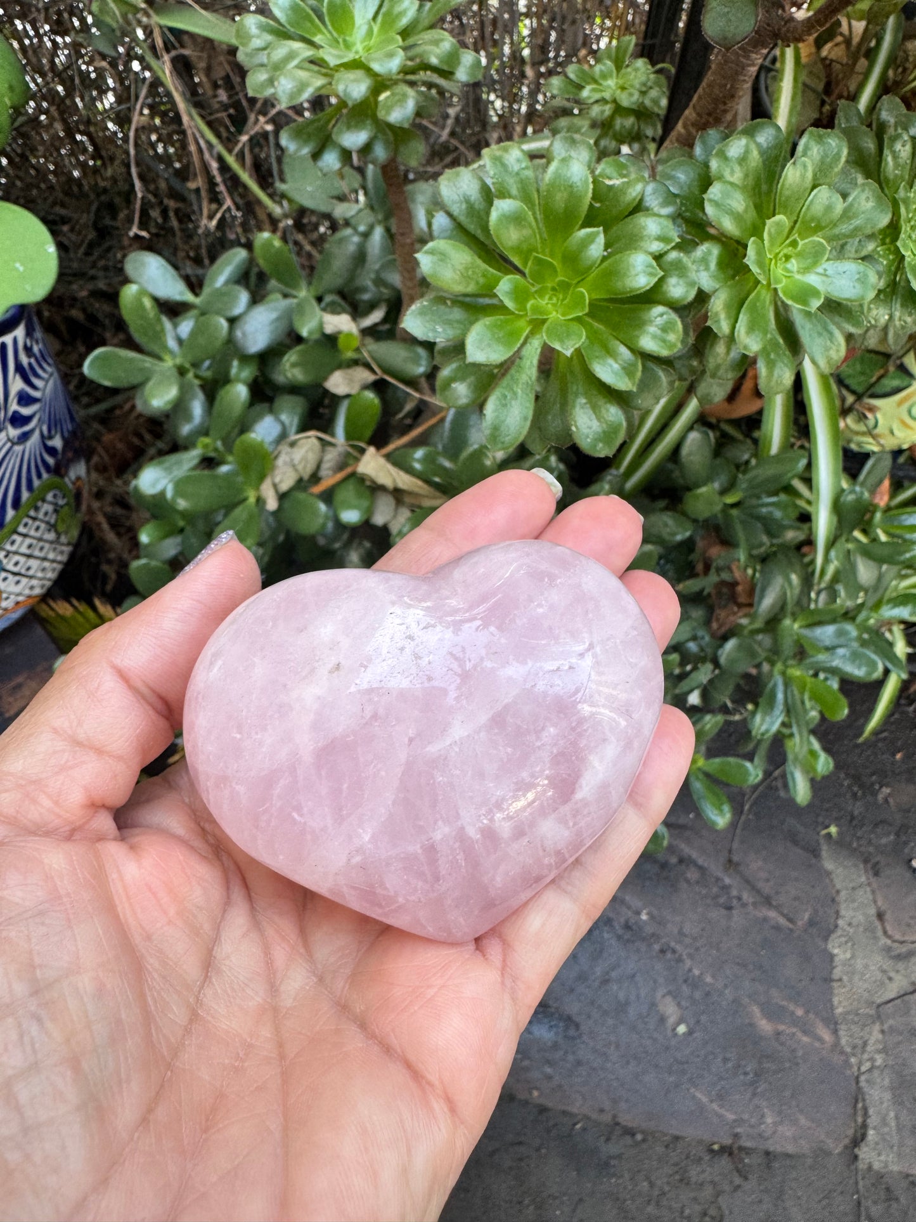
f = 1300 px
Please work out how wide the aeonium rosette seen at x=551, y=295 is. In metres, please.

around 0.109 metres

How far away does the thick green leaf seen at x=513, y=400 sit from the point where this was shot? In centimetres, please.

around 47.1 centimetres

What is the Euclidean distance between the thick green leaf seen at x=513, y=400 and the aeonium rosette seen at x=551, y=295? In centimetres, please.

around 4.4 centimetres

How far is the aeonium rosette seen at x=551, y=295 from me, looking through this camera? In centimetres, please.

around 48.0 centimetres

